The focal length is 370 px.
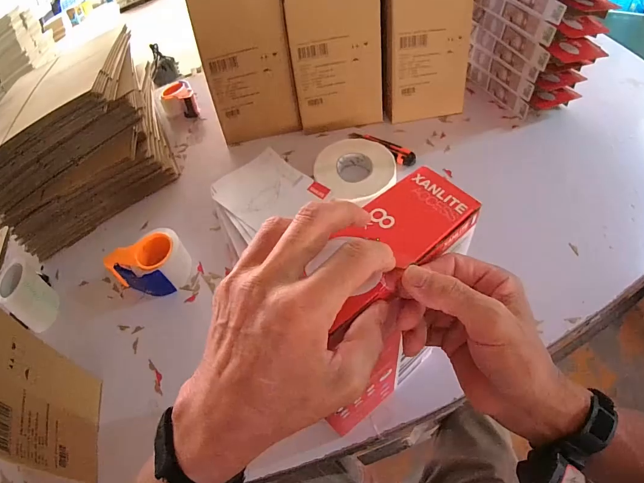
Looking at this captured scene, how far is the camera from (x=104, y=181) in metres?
0.697

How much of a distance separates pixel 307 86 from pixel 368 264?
65.4cm

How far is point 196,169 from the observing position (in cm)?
83.3

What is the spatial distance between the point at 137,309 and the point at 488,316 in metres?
0.617

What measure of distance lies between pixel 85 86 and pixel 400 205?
63.5 cm

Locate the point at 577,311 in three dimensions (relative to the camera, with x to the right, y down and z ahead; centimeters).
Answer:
(40.7, 12.1, 49.4)

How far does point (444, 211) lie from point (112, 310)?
0.634m

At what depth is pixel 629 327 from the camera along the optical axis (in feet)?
3.622

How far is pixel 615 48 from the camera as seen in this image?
1071mm

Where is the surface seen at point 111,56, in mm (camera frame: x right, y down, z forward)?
(-501, -398, 675)

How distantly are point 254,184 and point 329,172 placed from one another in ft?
0.490

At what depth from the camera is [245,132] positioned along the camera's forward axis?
0.850m

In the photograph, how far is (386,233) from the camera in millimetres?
252

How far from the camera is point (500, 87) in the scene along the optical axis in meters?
0.832

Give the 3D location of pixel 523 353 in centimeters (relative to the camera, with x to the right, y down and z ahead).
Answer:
(11.4, 6.8, 18.7)

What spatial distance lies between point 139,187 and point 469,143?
75.4cm

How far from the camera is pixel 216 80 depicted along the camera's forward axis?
74.0 cm

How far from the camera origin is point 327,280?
0.176 metres
